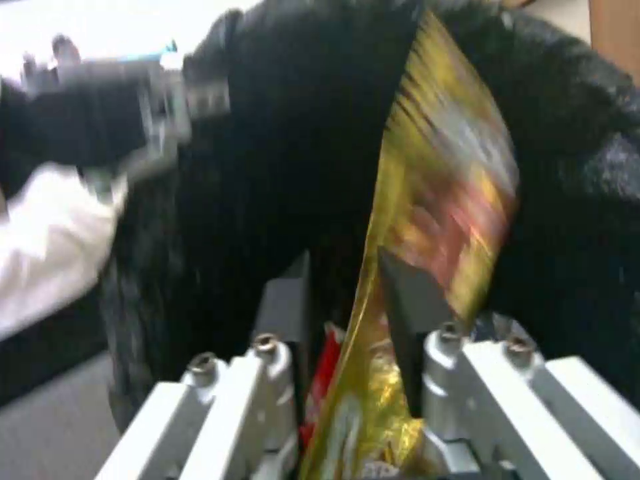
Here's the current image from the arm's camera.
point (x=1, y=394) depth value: 51.2 centimetres.
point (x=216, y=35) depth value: 18.7 centimetres.
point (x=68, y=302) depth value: 54.2 centimetres.
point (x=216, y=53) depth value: 18.4 centimetres.
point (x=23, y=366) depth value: 52.6 centimetres.
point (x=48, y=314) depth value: 53.0 centimetres.
